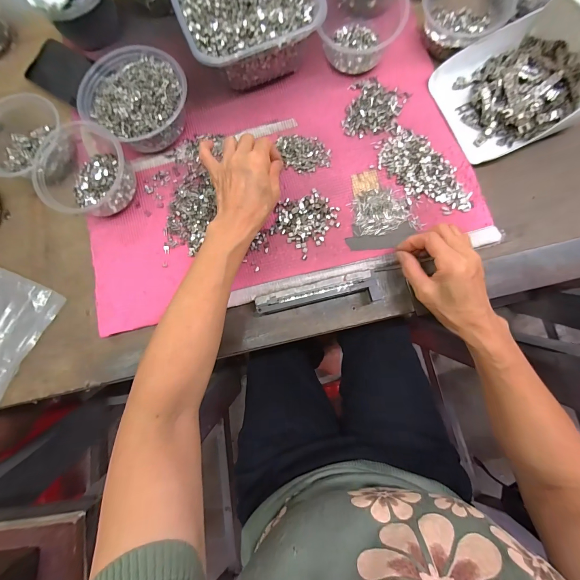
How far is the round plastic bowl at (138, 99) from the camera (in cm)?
39.8
